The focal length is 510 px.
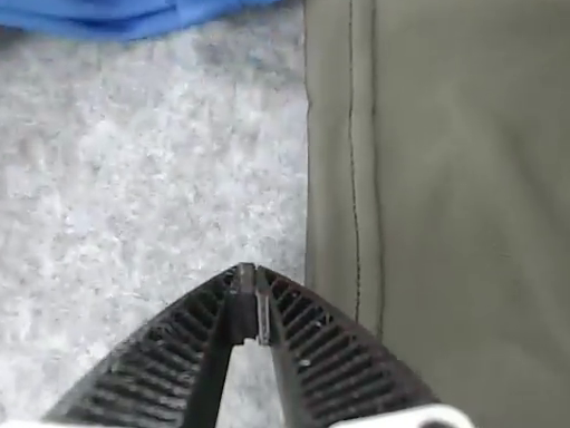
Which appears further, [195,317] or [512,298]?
[512,298]

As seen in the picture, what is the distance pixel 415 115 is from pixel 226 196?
0.06m

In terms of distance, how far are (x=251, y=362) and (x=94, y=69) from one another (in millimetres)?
95

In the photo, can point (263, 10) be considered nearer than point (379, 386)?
No

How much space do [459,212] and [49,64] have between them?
12.4 cm

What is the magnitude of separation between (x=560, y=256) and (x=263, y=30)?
104 millimetres

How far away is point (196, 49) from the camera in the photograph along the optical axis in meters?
0.14

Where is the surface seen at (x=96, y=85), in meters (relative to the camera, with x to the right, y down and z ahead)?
(-0.054, -0.037, 0.144)

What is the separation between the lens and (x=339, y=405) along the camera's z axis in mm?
81

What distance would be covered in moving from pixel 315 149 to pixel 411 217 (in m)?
0.03

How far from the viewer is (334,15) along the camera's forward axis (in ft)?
0.47

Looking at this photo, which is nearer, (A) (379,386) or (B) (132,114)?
(A) (379,386)

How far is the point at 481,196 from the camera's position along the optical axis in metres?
0.14

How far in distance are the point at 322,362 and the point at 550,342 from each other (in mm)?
84

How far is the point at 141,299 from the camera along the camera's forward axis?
5.71 inches

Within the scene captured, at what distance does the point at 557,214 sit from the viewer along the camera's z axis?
0.14 m

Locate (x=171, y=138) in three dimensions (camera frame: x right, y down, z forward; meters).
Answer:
(-0.033, -0.022, 0.144)

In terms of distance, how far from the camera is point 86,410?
7.9 centimetres

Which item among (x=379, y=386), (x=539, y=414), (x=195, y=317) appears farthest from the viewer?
(x=539, y=414)

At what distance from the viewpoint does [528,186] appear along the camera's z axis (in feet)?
0.47

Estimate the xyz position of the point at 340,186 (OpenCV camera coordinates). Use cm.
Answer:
(1.6, -0.8, 14.4)

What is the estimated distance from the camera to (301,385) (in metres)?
0.09

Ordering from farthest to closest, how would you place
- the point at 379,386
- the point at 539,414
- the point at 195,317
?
1. the point at 539,414
2. the point at 195,317
3. the point at 379,386
